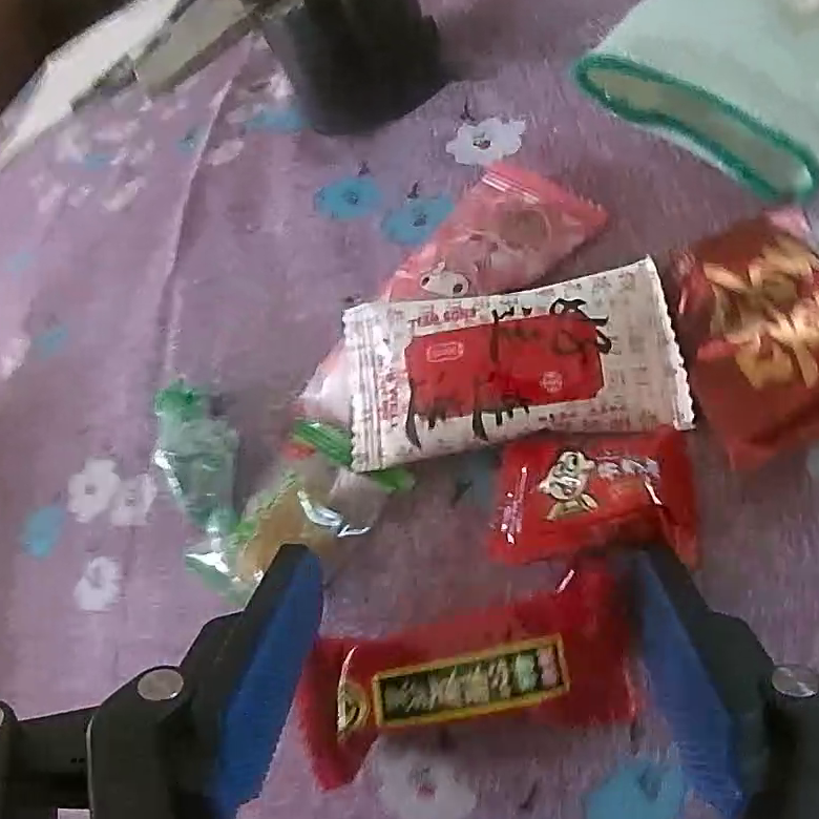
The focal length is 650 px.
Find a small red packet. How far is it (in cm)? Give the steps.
Pixel: (592, 497)
Edges: (496, 498), (696, 496)
Apparent span = sqrt((696 - 496)**2 + (498 - 496)**2) = 200 px
True span ~ 4.1 cm
Distance = focal length * true span / apparent span = 650 * 4.1 / 200 = 13.3 cm
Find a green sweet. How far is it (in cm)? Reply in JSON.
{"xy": [204, 449], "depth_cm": 16.3}
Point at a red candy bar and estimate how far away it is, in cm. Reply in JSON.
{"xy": [471, 686], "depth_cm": 10.9}
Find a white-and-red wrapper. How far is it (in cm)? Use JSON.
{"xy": [519, 376], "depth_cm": 13.7}
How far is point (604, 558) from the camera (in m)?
0.118
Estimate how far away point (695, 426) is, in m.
0.134
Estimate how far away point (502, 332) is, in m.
0.139
